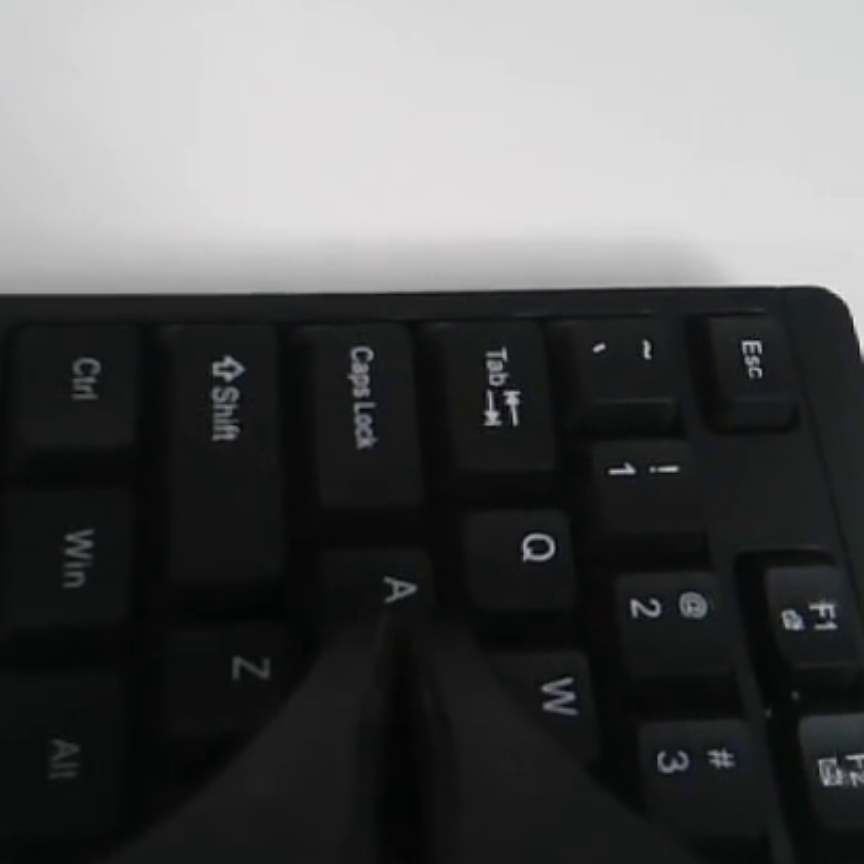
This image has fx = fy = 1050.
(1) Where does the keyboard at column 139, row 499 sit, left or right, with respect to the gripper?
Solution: Left.
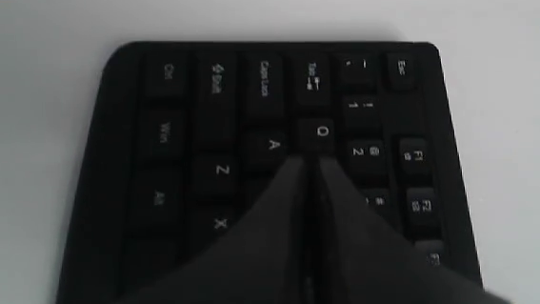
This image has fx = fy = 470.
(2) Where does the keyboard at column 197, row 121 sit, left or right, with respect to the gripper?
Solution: Left.
